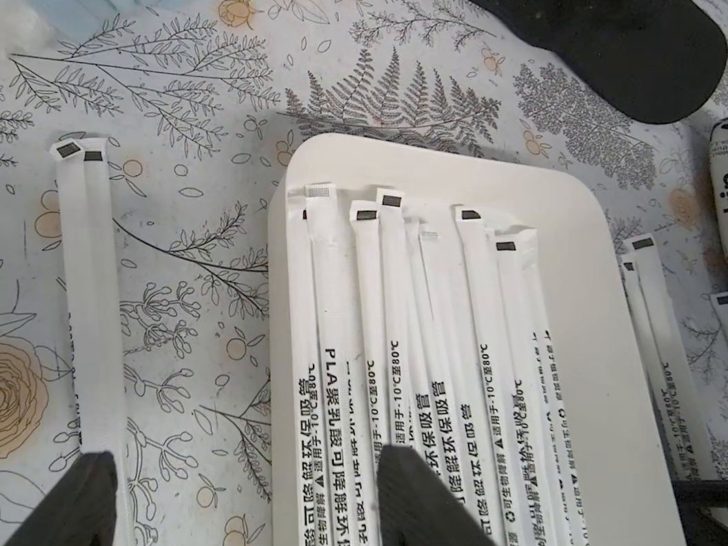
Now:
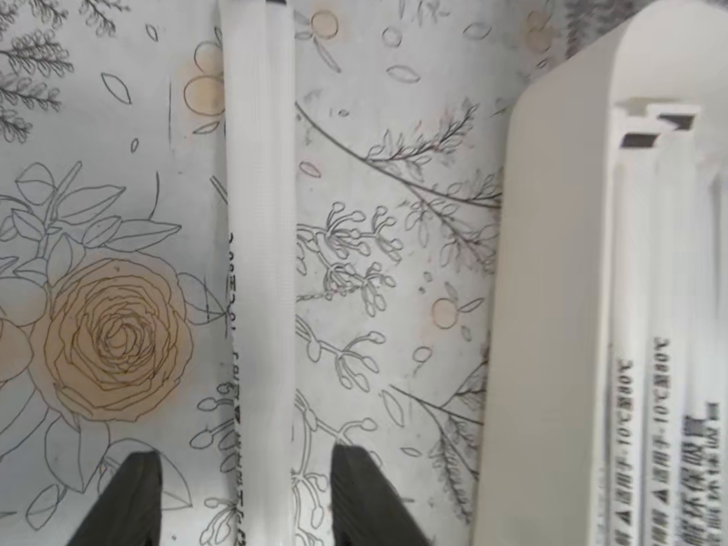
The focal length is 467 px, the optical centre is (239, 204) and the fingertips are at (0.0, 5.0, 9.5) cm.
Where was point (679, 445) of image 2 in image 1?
[415, 415]
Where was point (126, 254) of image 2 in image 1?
out of view
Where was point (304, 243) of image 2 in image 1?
[127, 313]
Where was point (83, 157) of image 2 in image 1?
out of view
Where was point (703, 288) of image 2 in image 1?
[408, 306]
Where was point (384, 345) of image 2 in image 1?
[192, 377]
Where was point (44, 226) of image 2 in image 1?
out of view
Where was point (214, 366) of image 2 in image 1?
[65, 409]
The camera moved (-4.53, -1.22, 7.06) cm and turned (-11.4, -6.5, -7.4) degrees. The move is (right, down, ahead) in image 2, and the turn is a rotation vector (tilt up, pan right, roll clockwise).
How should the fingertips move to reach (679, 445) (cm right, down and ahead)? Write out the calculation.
Same point in image 1: (415, 415)
Lens distortion: small
Corrected for the turn = (415, 415) rotated by (11.4, 6.5, 7.4) degrees = (440, 341)
Disparity in x = 440 - 679 = -239 px
Pixels from centre = 440 - 239 = 201 px
Depth = (focal length · move right - pixels from centre · move ahead) / disparity = (467 · (-4.53) - 201 · 7.06) / (-239) = (-2115.51 - 1419.06) / (-239) = -3534.57 / (-239) = 14.8 cm
Right of the camera ≈ 14.0 cm
Down from the camera ≈ 7.2 cm
From the fingertips = (right, down, depth) - fingertips = (14.0, 7.2, 14.8) - (0.0, 5.0, 9.5) = (14.0, 2.2, 5.3) cm
If I closed now, would that point be between the fingertips? no
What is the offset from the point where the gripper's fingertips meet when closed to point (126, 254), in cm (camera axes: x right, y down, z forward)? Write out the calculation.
Same point in image 1: out of view, so can't triangulate
Depth ≈ 12.0 cm
Right of the camera = (x - centre x) · depth / focal length = (126 - 239) · 12.0 / 467 = -2.9 cm
Down from the camera = (y - centre y) · depth / focal length = (254 - 204) · 12.0 / 467 = 1.3 cm
From the fingertips = (right, down, depth) - fingertips = (-2.9, 1.3, 12.0) - (0.0, 5.0, 9.5) = (-2.9, -3.7, 2.5) cm
If I closed now, would that point be between the fingertips? no
